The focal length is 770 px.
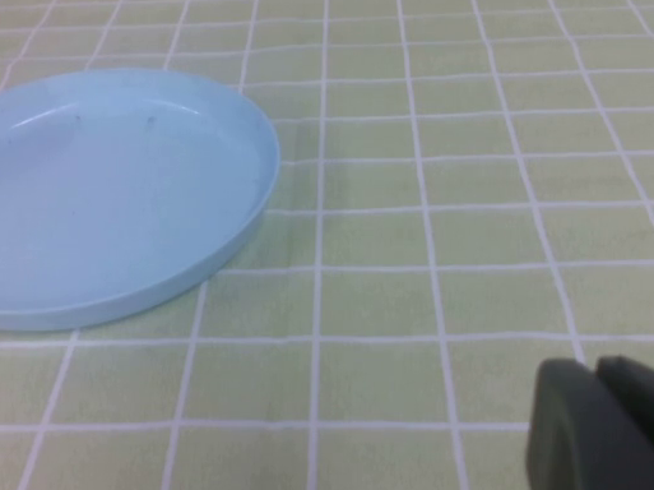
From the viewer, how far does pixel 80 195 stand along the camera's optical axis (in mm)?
406

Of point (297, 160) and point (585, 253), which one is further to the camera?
point (297, 160)

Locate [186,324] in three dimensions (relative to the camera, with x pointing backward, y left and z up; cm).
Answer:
(-33.0, 6.0, -3.4)

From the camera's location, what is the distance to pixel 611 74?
1.617 feet

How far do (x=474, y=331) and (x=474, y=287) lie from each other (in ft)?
0.089

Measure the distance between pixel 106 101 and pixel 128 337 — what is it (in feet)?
0.668

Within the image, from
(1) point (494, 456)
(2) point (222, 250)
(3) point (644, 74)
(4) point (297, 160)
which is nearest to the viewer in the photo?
(1) point (494, 456)

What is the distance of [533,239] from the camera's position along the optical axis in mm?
369

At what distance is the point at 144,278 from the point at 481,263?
6.06 inches

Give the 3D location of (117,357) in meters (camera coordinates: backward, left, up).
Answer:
(-0.315, 0.086, -0.047)

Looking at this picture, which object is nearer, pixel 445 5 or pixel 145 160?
pixel 145 160

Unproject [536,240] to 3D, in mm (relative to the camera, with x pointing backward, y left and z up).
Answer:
(-368, -98, 2)

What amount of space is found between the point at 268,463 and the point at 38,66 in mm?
371

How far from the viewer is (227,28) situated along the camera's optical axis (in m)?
0.570

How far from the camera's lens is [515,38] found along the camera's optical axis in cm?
53.9

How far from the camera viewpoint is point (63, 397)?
300 mm

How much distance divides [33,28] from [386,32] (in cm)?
26.3

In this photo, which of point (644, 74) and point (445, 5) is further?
point (445, 5)

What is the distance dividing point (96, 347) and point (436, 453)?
0.480ft

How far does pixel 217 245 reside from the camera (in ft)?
1.129

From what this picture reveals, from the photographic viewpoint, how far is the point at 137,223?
38.5cm

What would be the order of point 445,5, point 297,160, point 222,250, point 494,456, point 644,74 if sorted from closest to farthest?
point 494,456, point 222,250, point 297,160, point 644,74, point 445,5

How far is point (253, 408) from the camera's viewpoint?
292 mm
